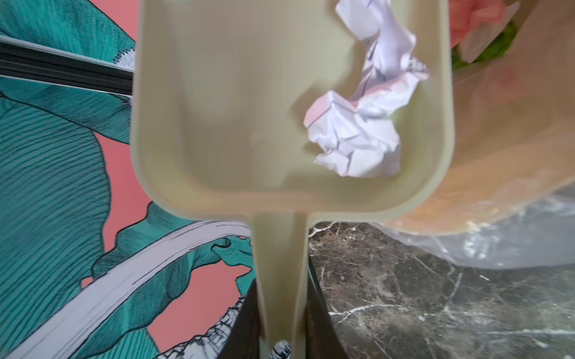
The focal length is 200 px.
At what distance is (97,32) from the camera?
311mm

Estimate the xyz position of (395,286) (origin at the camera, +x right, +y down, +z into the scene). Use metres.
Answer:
(0.201, 0.187, 0.356)

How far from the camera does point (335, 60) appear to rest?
9.6 cm

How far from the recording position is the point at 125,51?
35.1cm

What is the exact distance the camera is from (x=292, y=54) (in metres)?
0.097

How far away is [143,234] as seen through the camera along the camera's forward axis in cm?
32.7

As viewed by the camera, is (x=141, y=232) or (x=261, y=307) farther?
(x=141, y=232)

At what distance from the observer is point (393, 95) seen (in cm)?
8.7

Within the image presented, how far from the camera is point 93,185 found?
1.010 ft

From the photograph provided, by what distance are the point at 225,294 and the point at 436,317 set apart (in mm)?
354

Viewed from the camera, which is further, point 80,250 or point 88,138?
point 88,138

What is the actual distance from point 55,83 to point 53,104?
37 mm

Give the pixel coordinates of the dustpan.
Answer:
[249, 109]

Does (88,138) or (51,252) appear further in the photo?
(88,138)

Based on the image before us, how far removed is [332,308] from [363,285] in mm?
100

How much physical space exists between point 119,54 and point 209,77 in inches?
15.07

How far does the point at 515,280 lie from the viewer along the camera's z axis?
0.258 metres

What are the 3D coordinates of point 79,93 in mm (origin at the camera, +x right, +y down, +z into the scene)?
(-343, -127, 342)
